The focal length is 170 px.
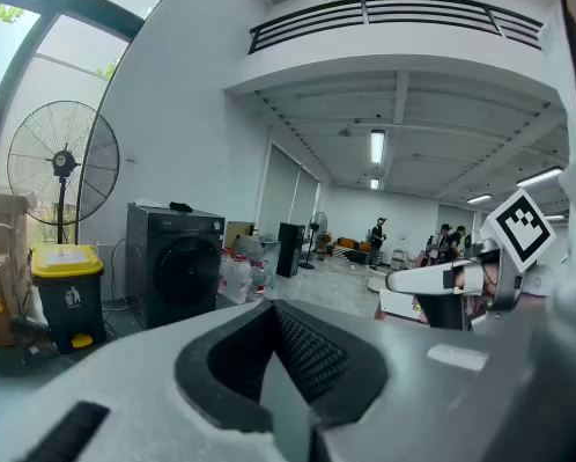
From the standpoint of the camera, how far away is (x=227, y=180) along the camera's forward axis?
7.136 feet

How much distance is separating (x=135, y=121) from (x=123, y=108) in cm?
16.2

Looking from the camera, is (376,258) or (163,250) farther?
(376,258)

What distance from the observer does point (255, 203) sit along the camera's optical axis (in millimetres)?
2844

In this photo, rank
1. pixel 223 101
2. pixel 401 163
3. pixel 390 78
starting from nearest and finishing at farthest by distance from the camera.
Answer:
pixel 390 78 < pixel 223 101 < pixel 401 163

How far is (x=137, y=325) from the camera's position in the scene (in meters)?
0.909

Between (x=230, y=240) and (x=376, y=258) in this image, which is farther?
(x=376, y=258)

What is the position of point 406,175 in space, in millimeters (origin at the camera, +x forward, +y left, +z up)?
(4169, -3227, 1430)

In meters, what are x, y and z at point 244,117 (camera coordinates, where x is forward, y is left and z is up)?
(2.147, 0.594, 1.626)

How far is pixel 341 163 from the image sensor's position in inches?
179.10

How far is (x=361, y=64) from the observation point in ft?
3.577

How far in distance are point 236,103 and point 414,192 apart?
624.0 centimetres

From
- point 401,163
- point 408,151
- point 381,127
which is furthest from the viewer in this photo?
point 401,163

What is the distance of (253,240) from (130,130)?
1.940m

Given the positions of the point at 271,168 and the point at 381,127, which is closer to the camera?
the point at 381,127

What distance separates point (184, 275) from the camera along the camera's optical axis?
40.68 inches

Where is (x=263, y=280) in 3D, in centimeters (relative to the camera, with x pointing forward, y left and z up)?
(207.5, 29.4, -60.9)

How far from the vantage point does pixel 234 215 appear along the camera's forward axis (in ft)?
8.047

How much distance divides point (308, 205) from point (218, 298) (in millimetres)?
4352

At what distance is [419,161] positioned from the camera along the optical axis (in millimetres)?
3165

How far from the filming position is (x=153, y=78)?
973 mm

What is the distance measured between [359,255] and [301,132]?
4.461 m

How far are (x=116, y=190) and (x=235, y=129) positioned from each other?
1651 mm
